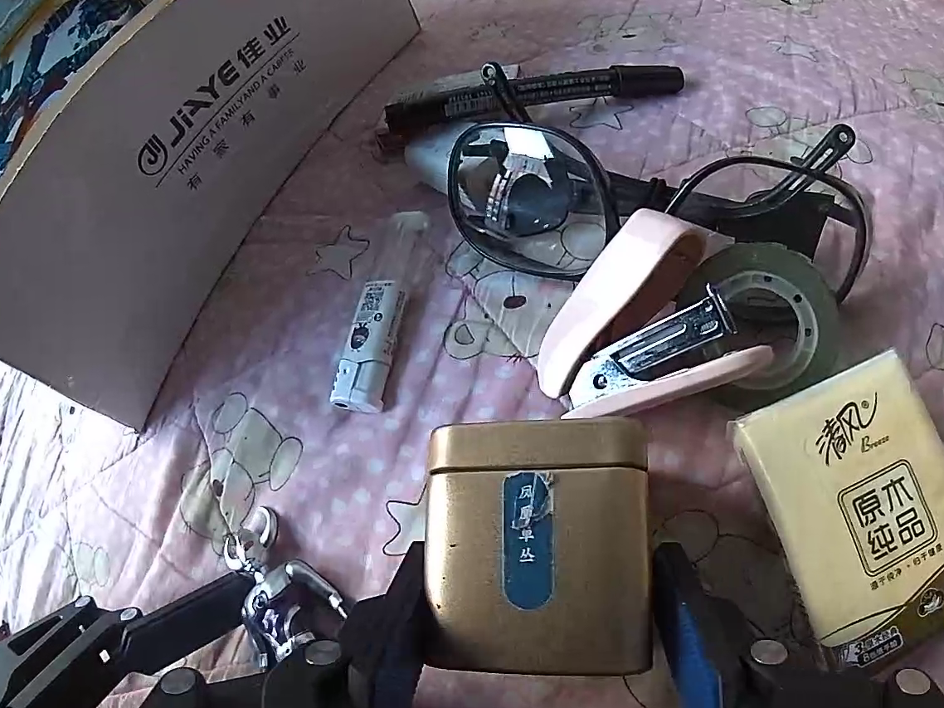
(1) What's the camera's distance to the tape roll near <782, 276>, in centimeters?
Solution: 12.0 centimeters
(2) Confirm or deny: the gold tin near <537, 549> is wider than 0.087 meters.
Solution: No
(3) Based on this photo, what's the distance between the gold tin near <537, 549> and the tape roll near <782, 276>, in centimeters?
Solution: 9.3 centimeters
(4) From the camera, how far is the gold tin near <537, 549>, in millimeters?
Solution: 95 millimeters
